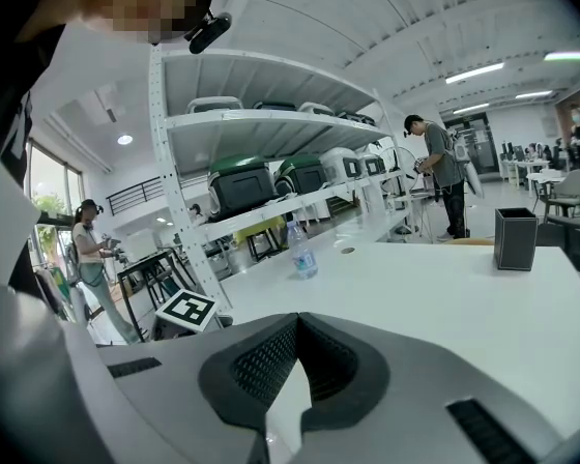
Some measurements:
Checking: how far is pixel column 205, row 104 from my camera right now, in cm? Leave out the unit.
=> 56.3
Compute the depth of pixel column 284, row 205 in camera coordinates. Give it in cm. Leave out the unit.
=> 61.1
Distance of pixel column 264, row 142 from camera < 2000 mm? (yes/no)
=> yes
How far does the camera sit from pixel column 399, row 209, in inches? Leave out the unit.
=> 55.7
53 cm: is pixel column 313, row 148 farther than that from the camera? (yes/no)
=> yes
